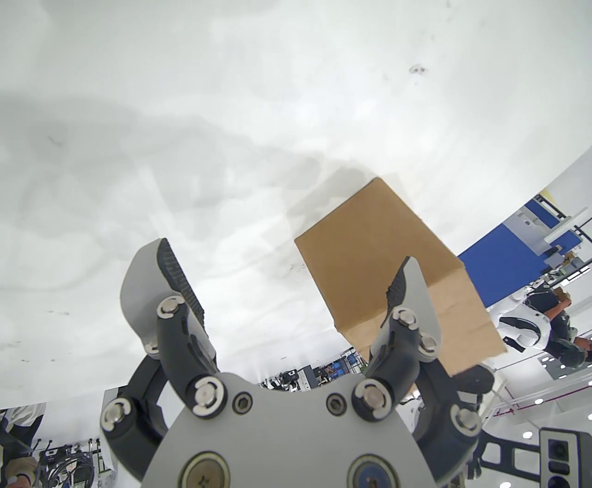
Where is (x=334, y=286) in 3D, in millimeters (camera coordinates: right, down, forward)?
(32, 25, 153)

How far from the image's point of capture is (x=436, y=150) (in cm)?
16.1

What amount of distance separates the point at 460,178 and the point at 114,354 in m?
0.390

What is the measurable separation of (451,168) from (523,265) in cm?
86.4

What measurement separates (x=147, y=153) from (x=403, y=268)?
0.129 meters

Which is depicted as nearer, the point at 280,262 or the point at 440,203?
the point at 280,262

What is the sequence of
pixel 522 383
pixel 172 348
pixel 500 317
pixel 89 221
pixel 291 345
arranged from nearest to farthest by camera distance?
1. pixel 172 348
2. pixel 89 221
3. pixel 291 345
4. pixel 500 317
5. pixel 522 383

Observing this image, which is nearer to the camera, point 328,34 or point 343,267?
point 328,34

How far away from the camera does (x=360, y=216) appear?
6.19 inches

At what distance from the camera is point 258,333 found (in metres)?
0.343

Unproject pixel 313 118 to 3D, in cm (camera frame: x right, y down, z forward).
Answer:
(1.3, -6.4, 10.7)

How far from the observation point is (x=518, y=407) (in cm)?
506.2

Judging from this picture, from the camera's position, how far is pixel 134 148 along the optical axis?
0.286 ft

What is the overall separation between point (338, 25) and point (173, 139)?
0.260ft

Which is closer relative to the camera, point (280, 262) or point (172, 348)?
point (172, 348)

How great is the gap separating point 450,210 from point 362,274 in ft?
0.634

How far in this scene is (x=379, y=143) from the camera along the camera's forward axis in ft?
0.445

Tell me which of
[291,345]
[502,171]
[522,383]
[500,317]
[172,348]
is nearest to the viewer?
[172,348]

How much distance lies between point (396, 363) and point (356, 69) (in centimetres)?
12.0

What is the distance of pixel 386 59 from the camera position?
0.316ft

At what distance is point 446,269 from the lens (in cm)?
12.3

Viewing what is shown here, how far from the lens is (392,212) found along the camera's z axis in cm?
14.6

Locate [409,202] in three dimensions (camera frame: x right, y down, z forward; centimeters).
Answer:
(11.3, -4.5, 20.5)
